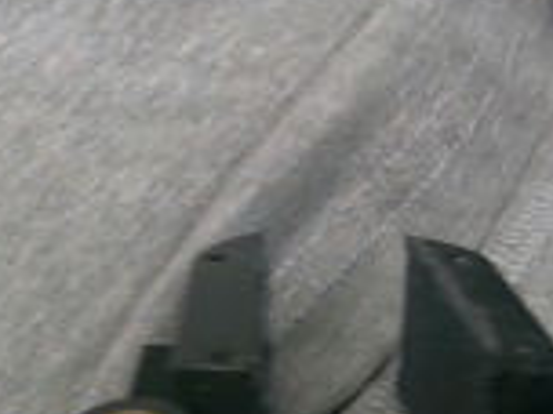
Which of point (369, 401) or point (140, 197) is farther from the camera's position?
point (140, 197)

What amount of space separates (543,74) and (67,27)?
89mm

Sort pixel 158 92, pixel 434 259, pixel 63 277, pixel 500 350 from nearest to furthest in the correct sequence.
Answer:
pixel 500 350 < pixel 434 259 < pixel 63 277 < pixel 158 92

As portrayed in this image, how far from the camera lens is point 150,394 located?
83mm

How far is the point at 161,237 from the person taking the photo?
4.78 inches

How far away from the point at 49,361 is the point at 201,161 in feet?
0.139

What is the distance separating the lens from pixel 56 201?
0.124 meters

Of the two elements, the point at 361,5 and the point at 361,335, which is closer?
the point at 361,335

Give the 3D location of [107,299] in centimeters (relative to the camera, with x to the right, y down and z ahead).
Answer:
(-2.5, 1.4, 11.4)

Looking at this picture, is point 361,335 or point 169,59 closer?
point 361,335

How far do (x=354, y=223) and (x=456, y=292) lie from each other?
0.123ft

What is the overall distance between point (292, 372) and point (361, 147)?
5.2 cm

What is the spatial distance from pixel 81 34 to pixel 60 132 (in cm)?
2.4

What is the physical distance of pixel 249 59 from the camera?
14.7 centimetres

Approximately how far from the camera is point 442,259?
3.73 inches

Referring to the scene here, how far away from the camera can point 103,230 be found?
0.121m

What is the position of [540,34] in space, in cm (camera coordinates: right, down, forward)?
(5.1, -3.3, 15.8)

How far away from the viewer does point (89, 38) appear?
0.147m

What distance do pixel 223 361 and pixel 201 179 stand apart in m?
0.058

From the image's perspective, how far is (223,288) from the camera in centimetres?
9.0

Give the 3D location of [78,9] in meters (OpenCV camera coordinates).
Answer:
(-0.037, -0.036, 0.151)

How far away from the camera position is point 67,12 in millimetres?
150

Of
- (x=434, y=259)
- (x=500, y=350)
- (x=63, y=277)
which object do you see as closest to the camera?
(x=500, y=350)
